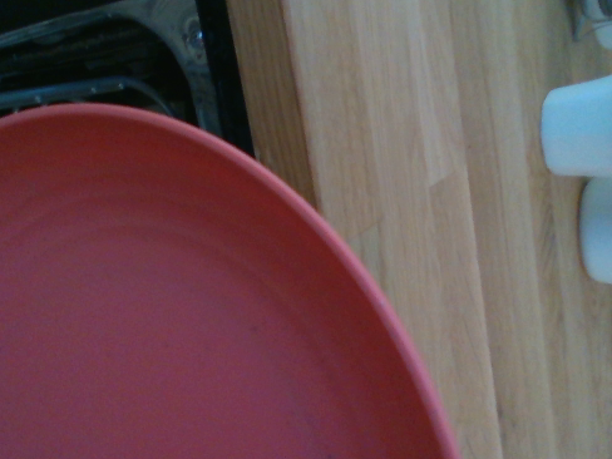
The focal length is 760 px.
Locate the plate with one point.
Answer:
(144, 332)

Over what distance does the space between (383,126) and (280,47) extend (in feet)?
0.25

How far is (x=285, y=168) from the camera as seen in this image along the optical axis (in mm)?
285

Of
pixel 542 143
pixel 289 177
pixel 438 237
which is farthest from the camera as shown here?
pixel 542 143

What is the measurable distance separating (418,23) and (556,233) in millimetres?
236

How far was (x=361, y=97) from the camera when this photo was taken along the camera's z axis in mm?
316

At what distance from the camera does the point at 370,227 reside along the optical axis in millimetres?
322

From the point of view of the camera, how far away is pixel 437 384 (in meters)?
0.38

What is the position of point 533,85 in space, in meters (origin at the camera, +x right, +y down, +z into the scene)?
(0.149, -0.094, 0.506)

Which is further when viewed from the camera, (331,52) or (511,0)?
(511,0)

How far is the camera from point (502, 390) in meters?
0.45

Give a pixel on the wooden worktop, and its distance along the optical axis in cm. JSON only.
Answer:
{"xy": [394, 158], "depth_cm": 34.1}

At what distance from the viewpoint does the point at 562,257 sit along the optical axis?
55.2 centimetres

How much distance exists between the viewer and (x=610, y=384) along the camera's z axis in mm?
656

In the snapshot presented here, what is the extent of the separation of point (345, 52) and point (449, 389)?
0.18 meters

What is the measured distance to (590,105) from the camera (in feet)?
1.66

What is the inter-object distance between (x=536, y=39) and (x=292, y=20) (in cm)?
28.9

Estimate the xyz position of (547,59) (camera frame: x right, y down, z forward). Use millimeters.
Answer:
(165, -117, 530)

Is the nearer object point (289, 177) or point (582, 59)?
point (289, 177)
